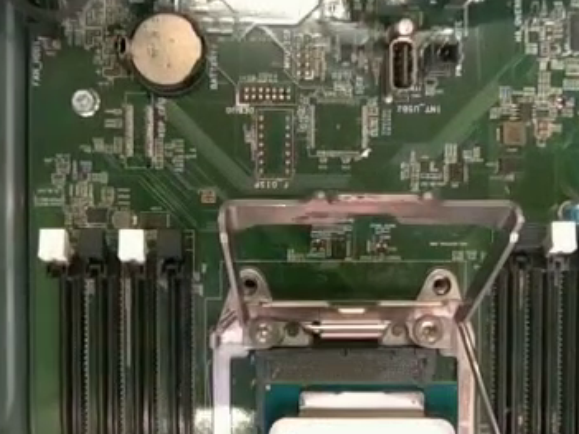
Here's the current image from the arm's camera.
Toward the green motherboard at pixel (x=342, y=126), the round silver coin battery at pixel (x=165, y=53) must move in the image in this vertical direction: down.
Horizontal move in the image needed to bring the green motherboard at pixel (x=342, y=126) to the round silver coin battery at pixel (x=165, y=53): left.
